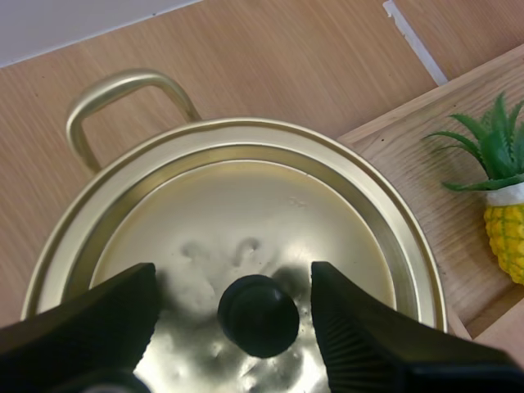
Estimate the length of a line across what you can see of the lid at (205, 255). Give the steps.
Physical size ≈ 16.6 cm
Edges: (40, 257), (430, 253)
Size in the image = √((430 - 40)² + (257 - 253)²) = 390 px
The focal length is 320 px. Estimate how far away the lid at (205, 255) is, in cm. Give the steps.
Distance = focal length × physical size / size in the image = 320 × 16.6 / 390 = 13.6 cm
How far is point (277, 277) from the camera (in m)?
0.136
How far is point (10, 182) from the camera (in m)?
0.193
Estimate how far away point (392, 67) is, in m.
0.265
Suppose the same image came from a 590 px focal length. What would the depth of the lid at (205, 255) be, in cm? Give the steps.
Distance = focal length × physical size / size in the image = 590 × 16.6 / 390 = 25.1 cm
